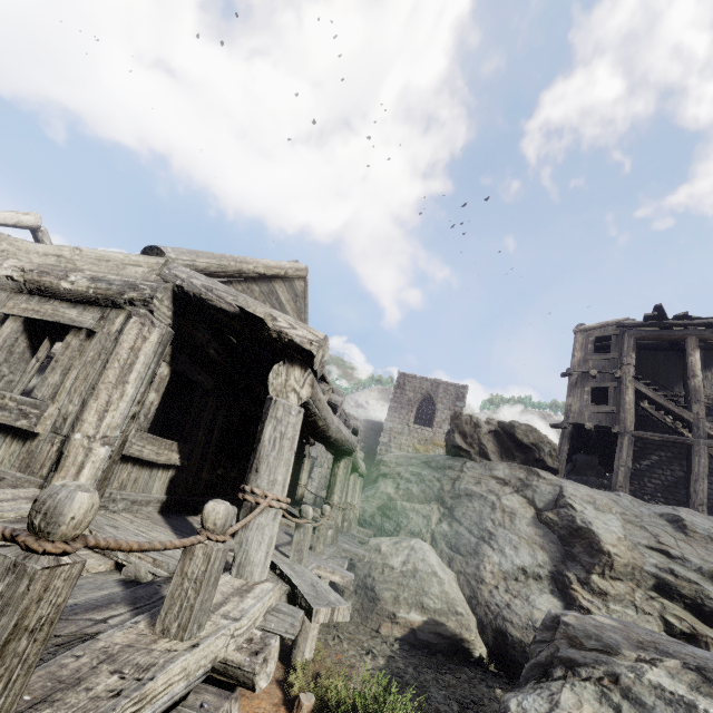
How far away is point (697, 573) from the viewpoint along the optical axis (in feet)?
29.8

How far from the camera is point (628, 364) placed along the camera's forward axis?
16609 mm

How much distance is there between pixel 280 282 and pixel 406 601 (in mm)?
8834

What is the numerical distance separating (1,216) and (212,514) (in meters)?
13.6

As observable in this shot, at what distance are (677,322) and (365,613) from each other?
17910 mm

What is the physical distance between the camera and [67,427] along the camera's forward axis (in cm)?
385

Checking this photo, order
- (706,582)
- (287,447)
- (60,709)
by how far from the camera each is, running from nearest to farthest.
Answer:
(60,709), (287,447), (706,582)

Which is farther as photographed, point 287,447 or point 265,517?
point 287,447

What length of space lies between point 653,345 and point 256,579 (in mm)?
22260

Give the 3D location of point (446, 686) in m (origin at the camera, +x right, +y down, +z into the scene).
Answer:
(1.86, 6.87, 7.41)

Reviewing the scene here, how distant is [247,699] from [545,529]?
29.0 feet

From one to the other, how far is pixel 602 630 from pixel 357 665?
490 cm

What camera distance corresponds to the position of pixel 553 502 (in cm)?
1119

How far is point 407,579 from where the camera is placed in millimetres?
9773

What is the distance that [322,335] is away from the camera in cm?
415

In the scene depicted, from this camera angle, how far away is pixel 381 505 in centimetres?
1435

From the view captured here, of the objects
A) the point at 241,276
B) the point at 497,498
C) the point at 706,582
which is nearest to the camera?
the point at 241,276

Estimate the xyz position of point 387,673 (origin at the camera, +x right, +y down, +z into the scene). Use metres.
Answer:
(0.63, 6.53, 7.34)

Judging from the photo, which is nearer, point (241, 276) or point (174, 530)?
point (174, 530)

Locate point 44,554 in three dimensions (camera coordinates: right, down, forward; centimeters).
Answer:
(-104, 66, 119)

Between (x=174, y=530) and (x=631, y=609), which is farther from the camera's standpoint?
(x=631, y=609)

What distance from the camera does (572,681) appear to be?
4.32 m

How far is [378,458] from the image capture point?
18.0 metres
